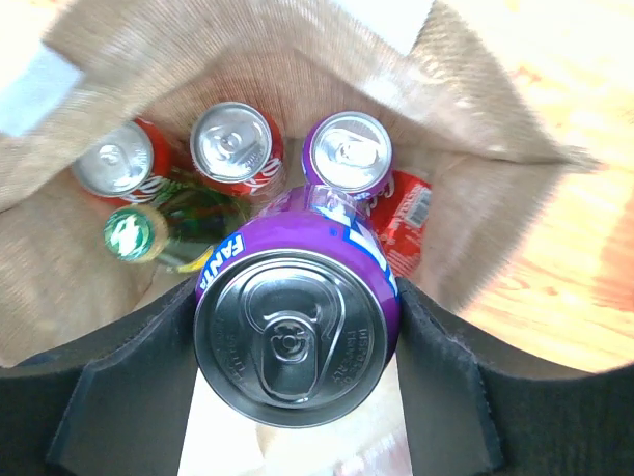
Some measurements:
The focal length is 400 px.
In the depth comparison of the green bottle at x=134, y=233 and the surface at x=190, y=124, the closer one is the green bottle at x=134, y=233.
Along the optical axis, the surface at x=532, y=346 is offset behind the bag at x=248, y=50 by 13.7 centimetres.
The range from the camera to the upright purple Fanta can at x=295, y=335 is 10.9 centimetres.
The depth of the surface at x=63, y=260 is 22.6 centimetres.
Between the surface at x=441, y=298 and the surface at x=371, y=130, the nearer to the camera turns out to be the surface at x=441, y=298.
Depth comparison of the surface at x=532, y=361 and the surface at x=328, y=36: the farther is the surface at x=328, y=36.
